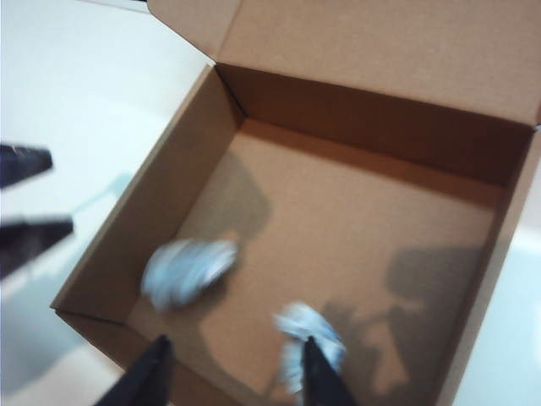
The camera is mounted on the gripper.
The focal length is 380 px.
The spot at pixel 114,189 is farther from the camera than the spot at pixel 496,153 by 5.0 in.
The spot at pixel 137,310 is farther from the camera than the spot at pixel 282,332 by 1.6 in.
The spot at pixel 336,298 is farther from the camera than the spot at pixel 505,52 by 1.6 in.
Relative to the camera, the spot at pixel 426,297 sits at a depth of 8.7 in.
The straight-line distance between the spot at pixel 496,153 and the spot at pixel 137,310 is 10.0 in.
